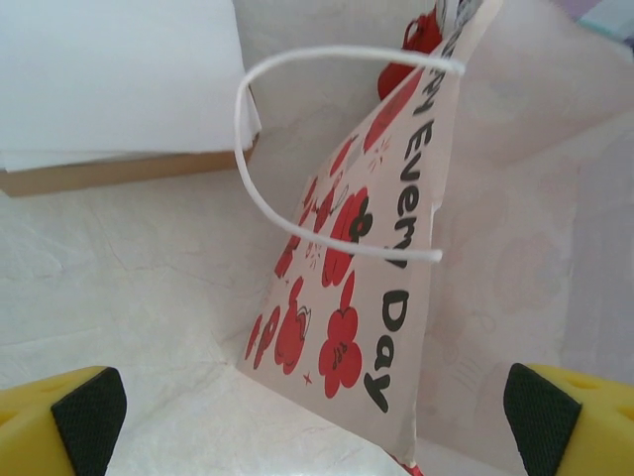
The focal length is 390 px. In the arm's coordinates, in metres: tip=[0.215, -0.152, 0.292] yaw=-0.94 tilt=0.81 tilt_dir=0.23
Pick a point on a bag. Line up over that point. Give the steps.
Bag: at (344, 332)
Spot straight below the gripper: (195, 359)
Error right in the image ≈ 0.041 m
Error up in the image ≈ 0.016 m
Image right, in the arm's axes = (cos(yaw), sin(yaw)) = (cos(-0.94), sin(-0.94)) = (0.590, -0.808)
Image up, in the arm's axes = (-sin(yaw), cos(yaw)) = (0.808, 0.590)
Move = error right * image right + error up * image up = 0.041 * (0.590, -0.808) + 0.016 * (0.808, 0.590) = (0.037, -0.024) m
New position = tip + move = (0.215, -0.152) + (0.037, -0.024) = (0.252, -0.176) m
Length of the move = sqrt(0.037^2 + (-0.024)^2) = 0.044 m
Lined up to begin with (within 0.02 m)? 0.044 >= 0.02, so no
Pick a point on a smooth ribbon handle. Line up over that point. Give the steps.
Smooth ribbon handle: at (454, 68)
Spot straight below the gripper: (195, 359)
Error right in the image ≈ 0.066 m
Error up in the image ≈ 0.115 m
Image right, in the arm's axes = (cos(yaw), sin(yaw)) = (cos(-0.94), sin(-0.94)) = (0.590, -0.808)
Image up, in the arm's axes = (-sin(yaw), cos(yaw)) = (0.808, 0.590)
Move = error right * image right + error up * image up = 0.066 * (0.590, -0.808) + 0.115 * (0.808, 0.590) = (0.132, 0.015) m
New position = tip + move = (0.215, -0.152) + (0.132, 0.015) = (0.347, -0.137) m
Length of the move = sqrt(0.132^2 + 0.015^2) = 0.133 m
Lined up to begin with (within 0.02 m)? 0.133 >= 0.02, so no
